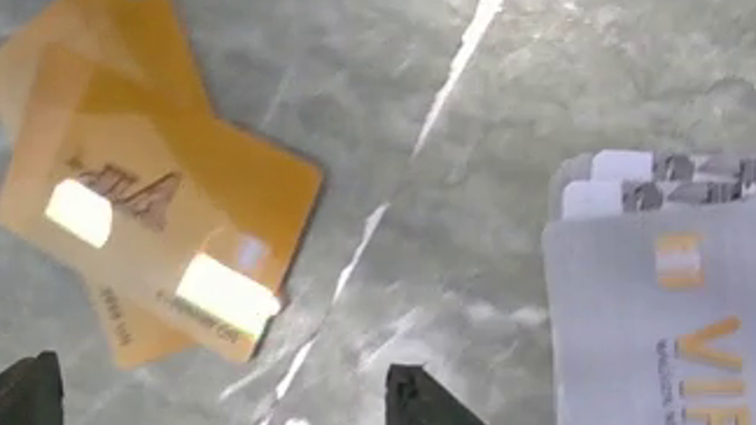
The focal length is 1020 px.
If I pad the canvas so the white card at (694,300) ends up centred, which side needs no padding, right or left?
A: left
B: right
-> A
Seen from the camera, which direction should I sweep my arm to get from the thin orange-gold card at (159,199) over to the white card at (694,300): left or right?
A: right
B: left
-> A
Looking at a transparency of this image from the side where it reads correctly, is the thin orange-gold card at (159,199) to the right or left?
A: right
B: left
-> B
